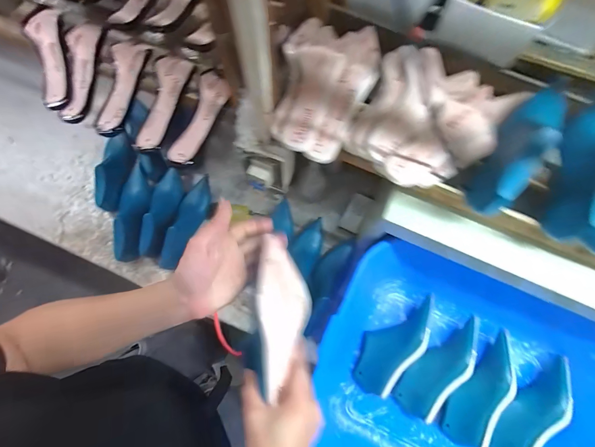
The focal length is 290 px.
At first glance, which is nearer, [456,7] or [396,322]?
[456,7]

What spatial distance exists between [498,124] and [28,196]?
1067 mm

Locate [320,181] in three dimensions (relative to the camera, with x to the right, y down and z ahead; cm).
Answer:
(5.9, -10.7, 74.0)

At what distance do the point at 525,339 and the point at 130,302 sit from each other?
2.615ft

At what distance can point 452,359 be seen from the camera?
611 millimetres

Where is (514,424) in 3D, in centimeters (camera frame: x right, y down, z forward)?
(45.9, 42.6, 61.2)

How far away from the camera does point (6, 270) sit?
4.301 feet

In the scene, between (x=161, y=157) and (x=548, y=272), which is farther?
(x=161, y=157)

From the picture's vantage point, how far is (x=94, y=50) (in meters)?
0.508

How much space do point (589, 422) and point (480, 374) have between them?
0.689 feet

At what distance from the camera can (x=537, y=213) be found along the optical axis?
438 mm

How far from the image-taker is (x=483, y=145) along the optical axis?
42.4 cm

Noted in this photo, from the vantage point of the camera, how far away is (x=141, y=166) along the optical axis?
0.733 m

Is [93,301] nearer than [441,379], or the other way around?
[93,301]

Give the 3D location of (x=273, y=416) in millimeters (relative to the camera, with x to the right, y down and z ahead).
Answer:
(-28, 222, 332)

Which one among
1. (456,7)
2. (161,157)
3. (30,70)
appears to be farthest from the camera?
(30,70)

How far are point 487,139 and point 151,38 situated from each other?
588 millimetres

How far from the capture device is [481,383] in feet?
2.022

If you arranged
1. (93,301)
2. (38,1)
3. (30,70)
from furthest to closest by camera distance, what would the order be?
(30,70) → (38,1) → (93,301)

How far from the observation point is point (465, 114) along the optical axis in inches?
16.78

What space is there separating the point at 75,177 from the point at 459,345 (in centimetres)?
103.1

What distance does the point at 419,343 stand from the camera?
2.017ft

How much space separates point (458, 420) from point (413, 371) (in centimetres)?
12.6
